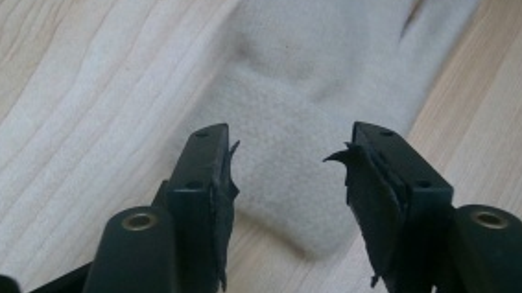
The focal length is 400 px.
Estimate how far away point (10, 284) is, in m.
0.06
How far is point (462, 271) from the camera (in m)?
0.07
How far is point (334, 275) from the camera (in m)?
0.16
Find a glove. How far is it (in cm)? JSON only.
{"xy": [336, 58], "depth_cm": 17.1}
